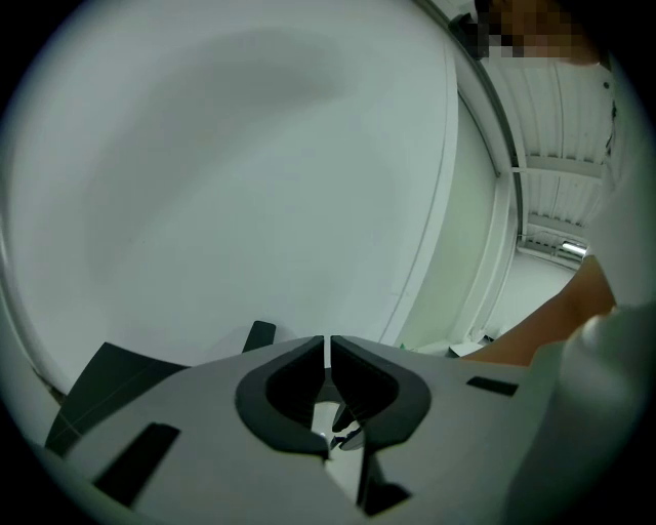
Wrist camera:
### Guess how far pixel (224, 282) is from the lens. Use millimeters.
Approx. 240 mm.

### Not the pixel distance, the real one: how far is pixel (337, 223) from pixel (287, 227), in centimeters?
Approx. 10.0 cm.

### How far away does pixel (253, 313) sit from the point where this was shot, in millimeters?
Approx. 274 mm.

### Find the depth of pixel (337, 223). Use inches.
Approx. 11.9 in.

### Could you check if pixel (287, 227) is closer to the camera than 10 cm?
No.

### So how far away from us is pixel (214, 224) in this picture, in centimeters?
Approx. 21.1 cm.

